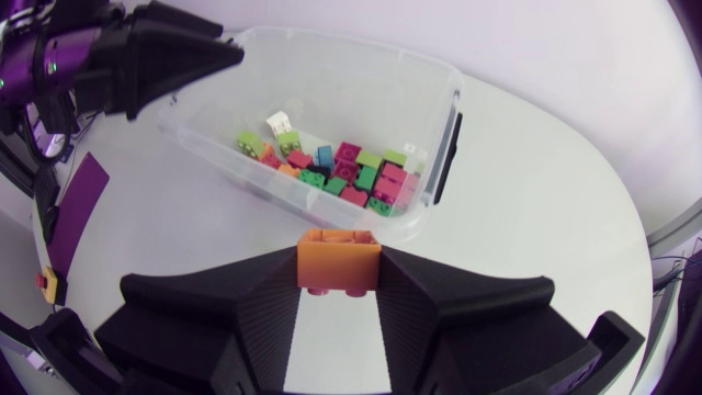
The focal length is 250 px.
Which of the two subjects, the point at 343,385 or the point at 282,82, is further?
the point at 282,82

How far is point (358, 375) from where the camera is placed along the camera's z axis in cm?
23.3

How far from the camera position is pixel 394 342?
0.218 ft

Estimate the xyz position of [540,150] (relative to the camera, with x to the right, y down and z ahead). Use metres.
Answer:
(0.388, -0.066, 0.370)

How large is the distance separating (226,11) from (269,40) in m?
0.525

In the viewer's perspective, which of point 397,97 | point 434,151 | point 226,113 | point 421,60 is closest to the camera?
point 434,151

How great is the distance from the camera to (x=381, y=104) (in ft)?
0.946

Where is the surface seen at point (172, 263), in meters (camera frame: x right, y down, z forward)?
(-0.257, 0.121, 0.305)

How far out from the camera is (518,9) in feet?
0.957

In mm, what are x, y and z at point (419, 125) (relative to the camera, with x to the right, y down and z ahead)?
(94, -71, 284)

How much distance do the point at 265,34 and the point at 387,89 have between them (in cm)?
17.7

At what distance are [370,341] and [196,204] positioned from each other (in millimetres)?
322

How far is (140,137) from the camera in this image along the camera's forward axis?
44.2 cm

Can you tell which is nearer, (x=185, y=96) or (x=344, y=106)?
(x=185, y=96)

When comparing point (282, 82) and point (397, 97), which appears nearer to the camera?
point (397, 97)

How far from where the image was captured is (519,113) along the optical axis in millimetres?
416

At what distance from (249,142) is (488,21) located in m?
0.497

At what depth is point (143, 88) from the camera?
3.89 inches

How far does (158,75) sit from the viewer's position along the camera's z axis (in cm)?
10.1

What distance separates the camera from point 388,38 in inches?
19.83

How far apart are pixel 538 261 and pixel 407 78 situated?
1.064 ft

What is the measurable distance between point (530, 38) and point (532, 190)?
30.8cm

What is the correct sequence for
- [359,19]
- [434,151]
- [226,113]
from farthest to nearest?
[359,19] > [226,113] > [434,151]
